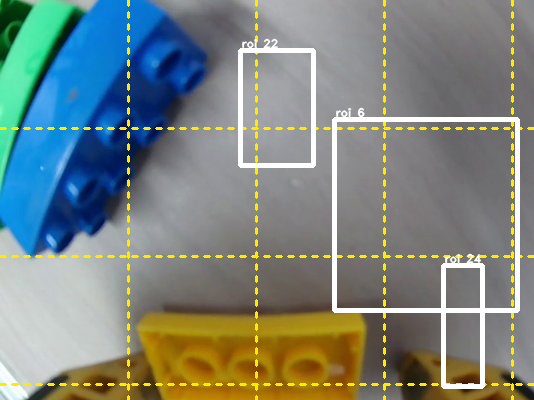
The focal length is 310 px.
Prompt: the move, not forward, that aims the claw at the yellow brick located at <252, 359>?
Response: 0.013 meters left; 0.011 meters up.

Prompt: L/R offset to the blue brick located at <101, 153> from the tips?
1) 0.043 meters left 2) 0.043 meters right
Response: 1

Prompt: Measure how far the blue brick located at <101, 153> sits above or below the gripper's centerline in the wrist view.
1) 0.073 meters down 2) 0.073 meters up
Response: 2

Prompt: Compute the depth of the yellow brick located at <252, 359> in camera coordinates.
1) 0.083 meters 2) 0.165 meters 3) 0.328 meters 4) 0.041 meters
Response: 1

